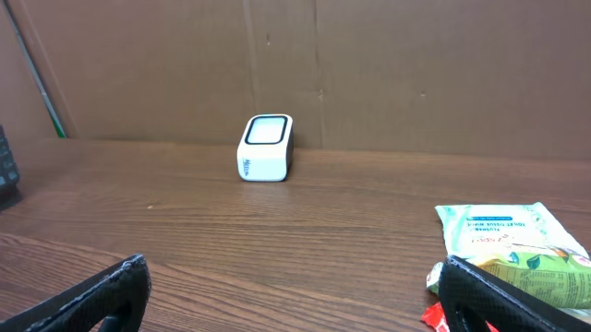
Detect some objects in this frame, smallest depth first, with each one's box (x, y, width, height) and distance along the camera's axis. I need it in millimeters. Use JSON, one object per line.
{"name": "green wet wipes pack", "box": [436, 203, 155, 106], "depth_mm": 267}
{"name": "white cube device", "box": [237, 114, 57, 68], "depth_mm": 520}

